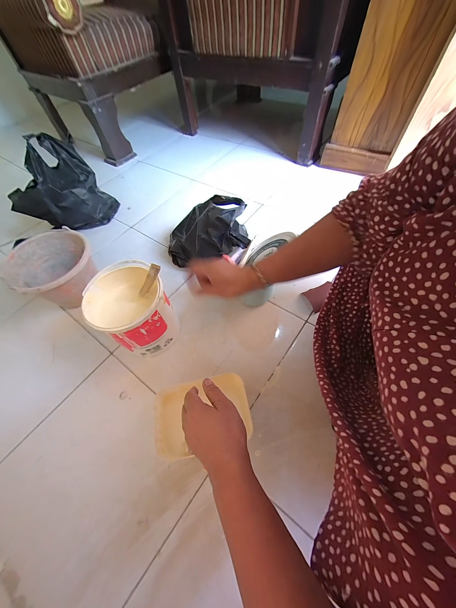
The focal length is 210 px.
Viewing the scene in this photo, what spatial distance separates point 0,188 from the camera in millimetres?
1090

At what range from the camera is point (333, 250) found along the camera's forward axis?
1.141 feet

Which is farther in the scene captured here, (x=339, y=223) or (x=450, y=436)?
(x=339, y=223)

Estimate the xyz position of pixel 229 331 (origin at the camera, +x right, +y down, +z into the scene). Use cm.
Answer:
(0.6, 8.3, 60.4)

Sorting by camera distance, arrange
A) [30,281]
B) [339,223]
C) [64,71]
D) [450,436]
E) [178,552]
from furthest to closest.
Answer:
[64,71] → [30,281] → [178,552] → [339,223] → [450,436]

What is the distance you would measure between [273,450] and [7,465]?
1.984 ft

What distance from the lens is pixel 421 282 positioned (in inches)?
7.94

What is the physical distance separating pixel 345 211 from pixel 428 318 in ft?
0.644

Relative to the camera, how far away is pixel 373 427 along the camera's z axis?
10.75 inches

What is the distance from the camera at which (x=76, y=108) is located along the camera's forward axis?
1234mm

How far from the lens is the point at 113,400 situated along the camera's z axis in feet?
1.743

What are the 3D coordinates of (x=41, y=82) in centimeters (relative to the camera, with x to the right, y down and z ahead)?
(-85.6, -101.0, 103.7)

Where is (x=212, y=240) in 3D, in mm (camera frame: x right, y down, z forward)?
(-44, -174, 609)

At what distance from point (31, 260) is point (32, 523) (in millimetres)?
674

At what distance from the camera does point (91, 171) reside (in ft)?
2.783

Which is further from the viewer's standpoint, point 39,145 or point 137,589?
point 39,145

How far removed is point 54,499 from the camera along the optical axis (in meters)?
0.431

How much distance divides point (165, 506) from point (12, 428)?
44.8 centimetres

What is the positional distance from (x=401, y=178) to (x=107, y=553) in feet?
2.464

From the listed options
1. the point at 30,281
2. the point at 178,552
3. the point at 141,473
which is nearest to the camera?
the point at 178,552

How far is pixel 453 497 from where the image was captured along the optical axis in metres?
0.123

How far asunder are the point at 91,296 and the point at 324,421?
59.9 centimetres

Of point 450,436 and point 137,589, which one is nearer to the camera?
point 450,436
